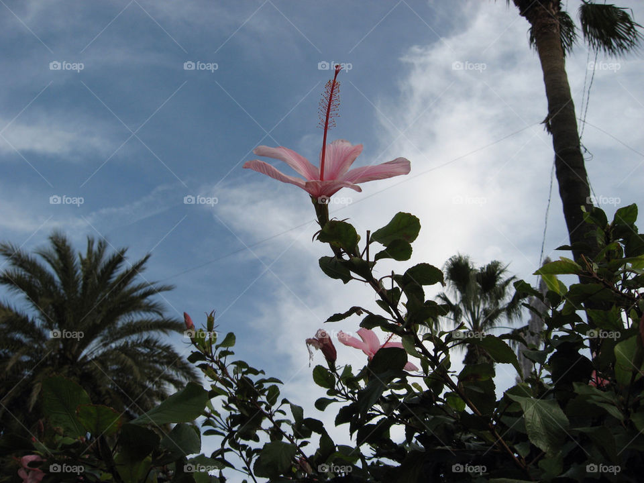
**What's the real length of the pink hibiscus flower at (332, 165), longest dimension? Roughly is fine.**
around 136 mm

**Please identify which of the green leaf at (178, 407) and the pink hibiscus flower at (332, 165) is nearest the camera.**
the green leaf

